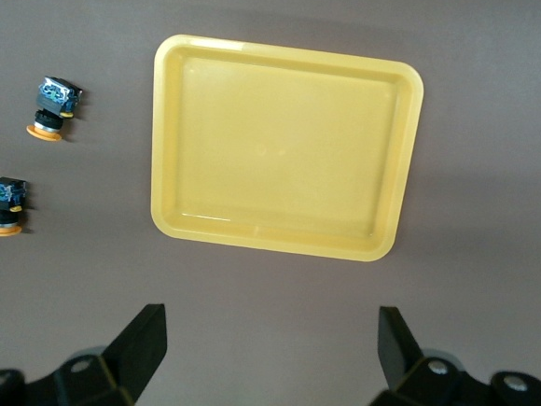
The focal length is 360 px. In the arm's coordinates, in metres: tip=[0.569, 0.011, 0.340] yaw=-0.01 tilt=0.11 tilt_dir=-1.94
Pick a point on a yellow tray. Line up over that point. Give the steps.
Yellow tray: pixel (270, 238)
Where the gripper would land: (299, 173)
Error right in the picture ~ -0.042 m
Error up in the picture ~ -0.087 m
Picture right, in the arm's axes = (cos(yaw), sin(yaw)) = (cos(-0.01), sin(-0.01)) = (1.000, -0.010)
Picture up, in the arm's axes = (-sin(yaw), cos(yaw)) = (0.010, 1.000)
Move = error right * picture right + error up * picture up = -0.042 * (1.000, -0.010) + (-0.087) * (0.010, 1.000) = (-0.043, -0.087) m
New position = tip + move = (0.569, 0.011) + (-0.043, -0.087) = (0.526, -0.076) m
Distance to move = sqrt((-0.043)**2 + (-0.087)**2) = 0.097 m
Lined up to begin with (within 0.02 m)? 0.097 >= 0.02, so no
